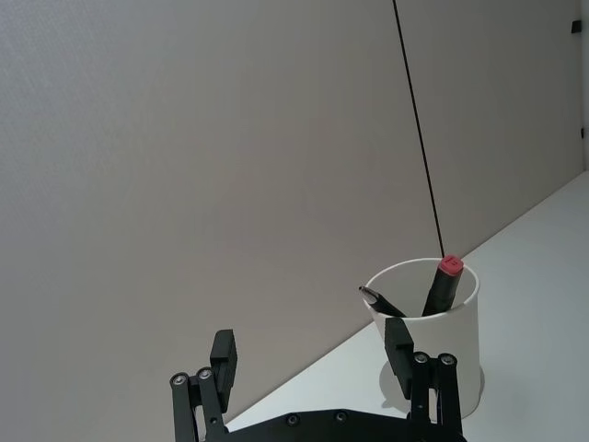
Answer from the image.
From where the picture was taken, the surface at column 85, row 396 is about 28 centimeters away.
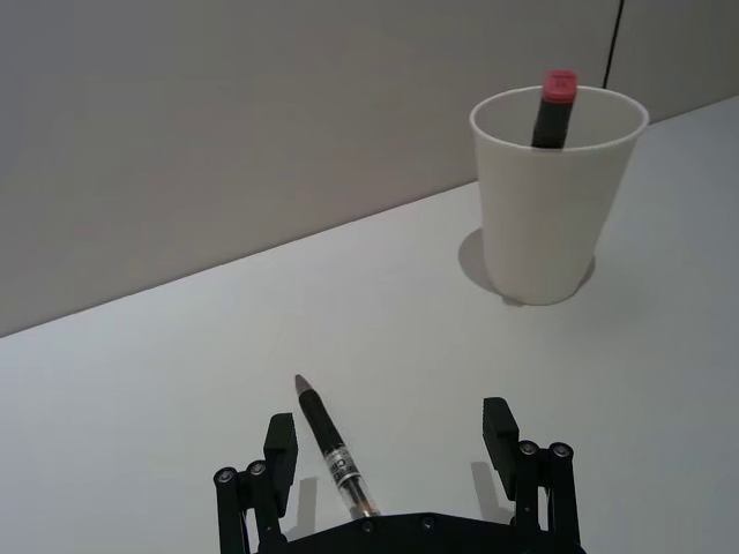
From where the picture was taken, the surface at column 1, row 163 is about 25 centimeters away.
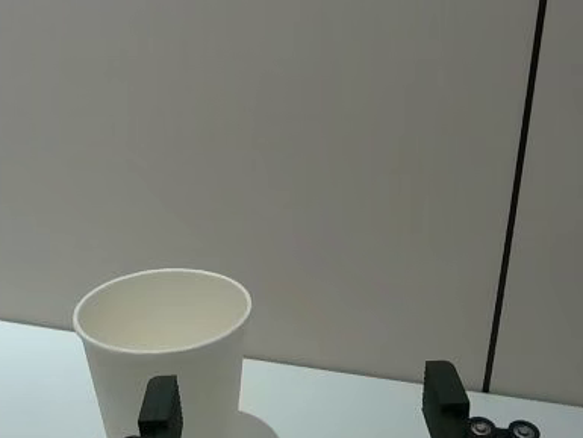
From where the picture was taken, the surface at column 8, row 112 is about 41 centimeters away.
